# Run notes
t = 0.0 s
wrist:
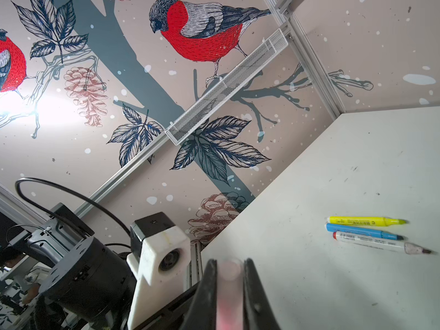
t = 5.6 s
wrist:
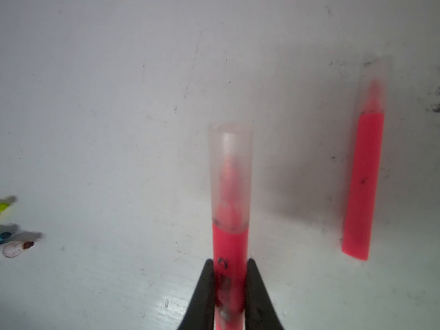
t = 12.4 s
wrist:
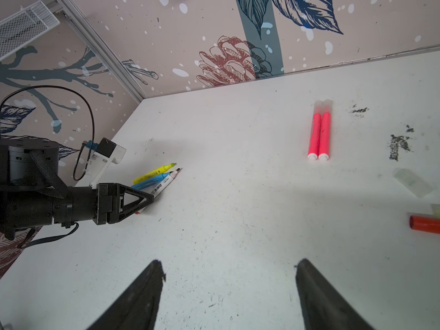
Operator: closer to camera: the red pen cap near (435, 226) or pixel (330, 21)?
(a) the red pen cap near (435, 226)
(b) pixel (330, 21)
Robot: (a)
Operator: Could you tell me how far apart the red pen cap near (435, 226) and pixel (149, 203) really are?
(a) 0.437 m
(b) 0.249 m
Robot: (a)
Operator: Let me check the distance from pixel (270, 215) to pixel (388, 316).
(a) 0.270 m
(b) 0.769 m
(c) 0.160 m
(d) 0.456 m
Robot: (c)
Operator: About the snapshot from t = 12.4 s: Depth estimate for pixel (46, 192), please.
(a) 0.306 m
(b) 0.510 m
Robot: (a)
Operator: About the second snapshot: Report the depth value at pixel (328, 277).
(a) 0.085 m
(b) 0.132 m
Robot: (b)
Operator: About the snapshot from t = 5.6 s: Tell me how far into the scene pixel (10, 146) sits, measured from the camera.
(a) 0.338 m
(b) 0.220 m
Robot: (b)
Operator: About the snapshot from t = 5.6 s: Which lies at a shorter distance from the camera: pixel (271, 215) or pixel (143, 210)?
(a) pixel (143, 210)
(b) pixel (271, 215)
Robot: (b)
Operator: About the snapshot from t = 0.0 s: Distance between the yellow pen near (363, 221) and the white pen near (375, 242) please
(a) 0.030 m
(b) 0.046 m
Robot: (b)
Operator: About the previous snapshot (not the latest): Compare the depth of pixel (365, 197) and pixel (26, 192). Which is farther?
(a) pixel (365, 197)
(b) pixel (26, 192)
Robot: (b)
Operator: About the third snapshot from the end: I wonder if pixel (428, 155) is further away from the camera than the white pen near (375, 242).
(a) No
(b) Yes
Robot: (b)
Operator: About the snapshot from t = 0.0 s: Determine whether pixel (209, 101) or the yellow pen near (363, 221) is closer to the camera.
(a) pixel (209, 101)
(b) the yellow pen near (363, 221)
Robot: (b)
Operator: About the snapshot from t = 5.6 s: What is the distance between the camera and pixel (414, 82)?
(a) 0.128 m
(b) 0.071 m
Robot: (a)
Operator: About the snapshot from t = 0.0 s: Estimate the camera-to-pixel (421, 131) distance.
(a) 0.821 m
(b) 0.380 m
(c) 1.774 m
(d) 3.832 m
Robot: (b)
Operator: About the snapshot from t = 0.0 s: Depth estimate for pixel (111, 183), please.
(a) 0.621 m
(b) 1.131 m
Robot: (a)
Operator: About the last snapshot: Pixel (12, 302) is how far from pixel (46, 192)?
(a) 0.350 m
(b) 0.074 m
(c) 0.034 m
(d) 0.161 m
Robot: (a)
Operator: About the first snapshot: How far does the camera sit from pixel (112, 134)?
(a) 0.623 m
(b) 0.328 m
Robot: (a)
